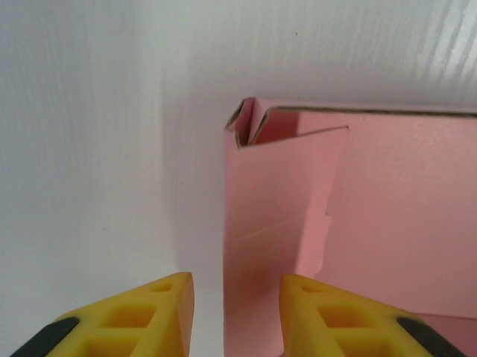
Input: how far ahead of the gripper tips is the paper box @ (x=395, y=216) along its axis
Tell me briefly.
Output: Close to 3.7 cm.
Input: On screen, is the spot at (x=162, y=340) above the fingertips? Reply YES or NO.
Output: NO.
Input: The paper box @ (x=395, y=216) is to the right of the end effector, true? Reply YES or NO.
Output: YES.
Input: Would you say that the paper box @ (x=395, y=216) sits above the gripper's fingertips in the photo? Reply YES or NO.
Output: YES.
